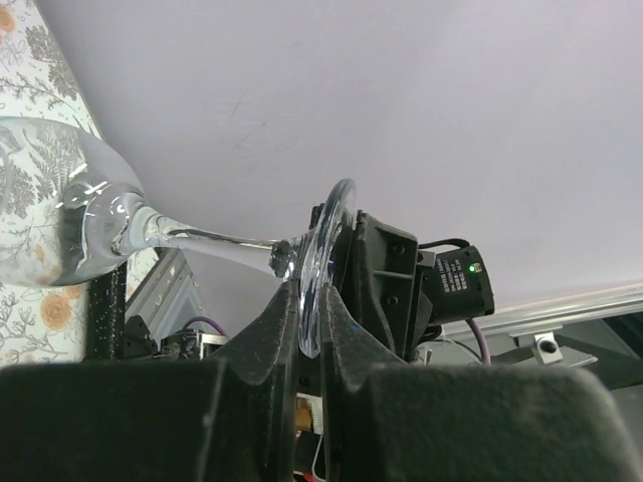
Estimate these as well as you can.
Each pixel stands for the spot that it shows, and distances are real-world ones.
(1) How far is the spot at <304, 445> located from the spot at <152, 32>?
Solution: 55.9 cm
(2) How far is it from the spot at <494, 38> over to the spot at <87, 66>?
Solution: 56.3 cm
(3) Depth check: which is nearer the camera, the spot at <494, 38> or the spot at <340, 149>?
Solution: the spot at <494, 38>
